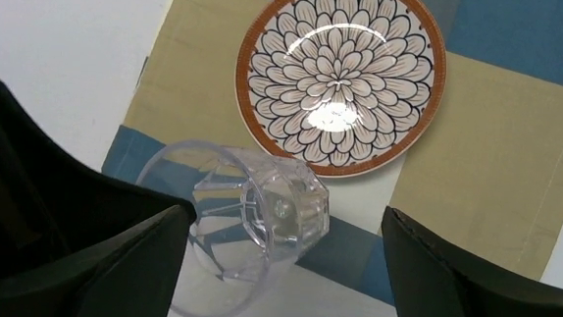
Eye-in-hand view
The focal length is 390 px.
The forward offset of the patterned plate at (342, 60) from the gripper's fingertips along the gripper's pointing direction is twenty-six centimetres.
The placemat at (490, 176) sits twenty-eight centimetres from the gripper's fingertips.
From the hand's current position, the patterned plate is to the right.
